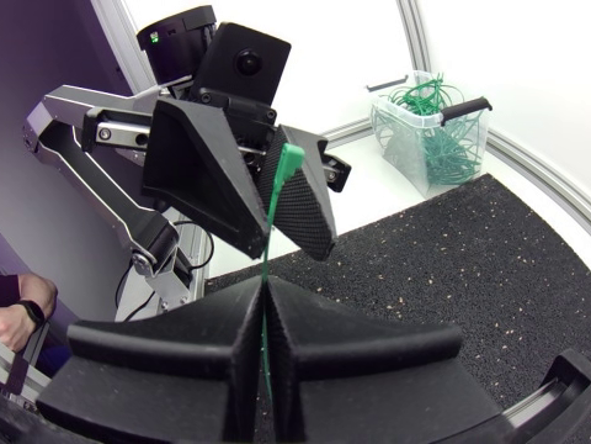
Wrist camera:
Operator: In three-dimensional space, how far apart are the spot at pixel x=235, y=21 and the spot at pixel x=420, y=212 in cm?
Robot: Around 59.7 cm.
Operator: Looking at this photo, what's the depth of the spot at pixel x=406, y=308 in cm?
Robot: Around 33.2 cm.
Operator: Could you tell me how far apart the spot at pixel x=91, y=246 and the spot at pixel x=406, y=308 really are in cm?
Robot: Around 182.0 cm.
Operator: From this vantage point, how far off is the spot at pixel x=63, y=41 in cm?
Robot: Around 134.0 cm.
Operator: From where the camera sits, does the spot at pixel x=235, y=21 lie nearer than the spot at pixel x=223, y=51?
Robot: No.
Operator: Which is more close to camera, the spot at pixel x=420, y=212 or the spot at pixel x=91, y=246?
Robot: The spot at pixel x=420, y=212.
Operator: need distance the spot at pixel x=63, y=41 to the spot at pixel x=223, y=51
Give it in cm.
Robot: Around 259.9 cm.
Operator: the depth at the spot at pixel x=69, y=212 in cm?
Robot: Around 131.7 cm.
